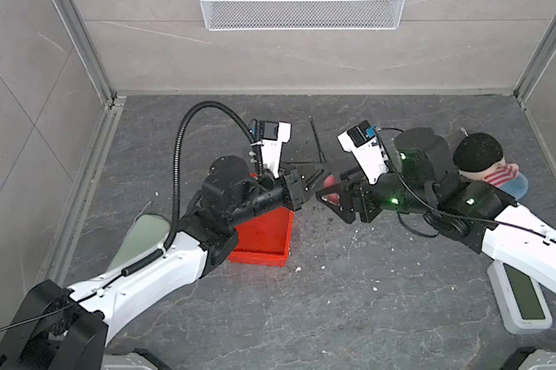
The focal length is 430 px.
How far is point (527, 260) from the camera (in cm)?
50.7
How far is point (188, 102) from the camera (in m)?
1.231
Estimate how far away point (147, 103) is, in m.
1.219
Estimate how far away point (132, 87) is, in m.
1.261
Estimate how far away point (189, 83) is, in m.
1.263
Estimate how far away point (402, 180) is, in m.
0.645
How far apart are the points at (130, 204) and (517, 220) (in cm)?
81.7
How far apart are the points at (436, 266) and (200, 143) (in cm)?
63.4
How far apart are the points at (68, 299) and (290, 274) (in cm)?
51.6
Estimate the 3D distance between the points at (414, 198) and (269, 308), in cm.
41.3
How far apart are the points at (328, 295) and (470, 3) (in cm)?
75.8
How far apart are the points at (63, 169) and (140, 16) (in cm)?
41.9
